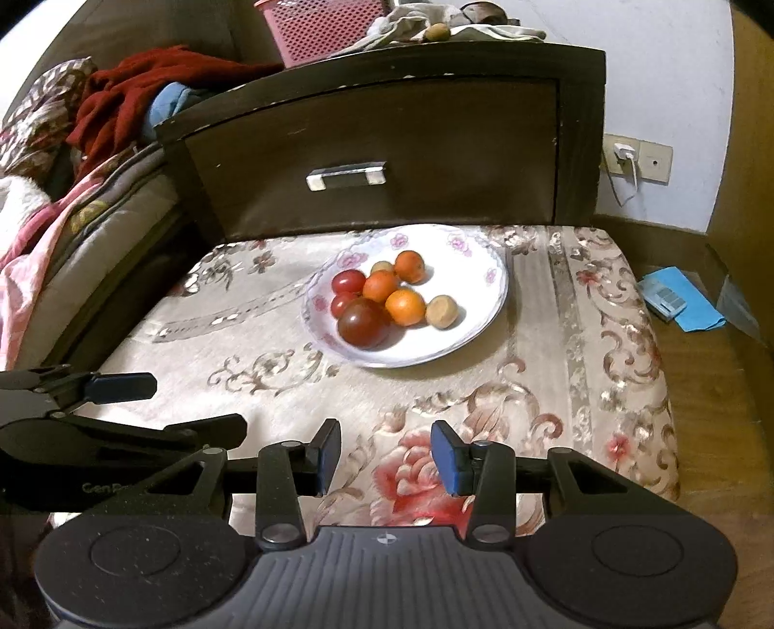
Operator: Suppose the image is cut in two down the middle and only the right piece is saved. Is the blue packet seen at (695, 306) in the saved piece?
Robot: Yes
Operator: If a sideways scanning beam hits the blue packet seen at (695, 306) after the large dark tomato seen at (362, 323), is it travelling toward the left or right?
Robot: Right
